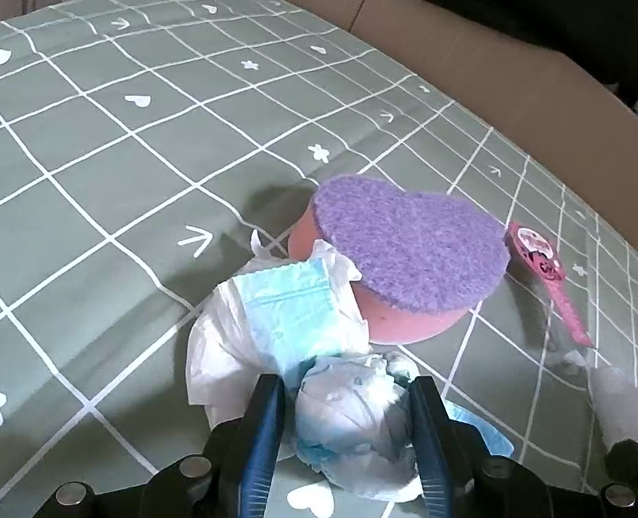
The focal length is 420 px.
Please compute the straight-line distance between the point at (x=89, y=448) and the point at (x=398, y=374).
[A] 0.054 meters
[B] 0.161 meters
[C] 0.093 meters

C

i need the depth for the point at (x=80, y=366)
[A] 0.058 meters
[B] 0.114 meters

B

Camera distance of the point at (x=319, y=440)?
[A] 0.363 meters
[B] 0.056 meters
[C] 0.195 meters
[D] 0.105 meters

D

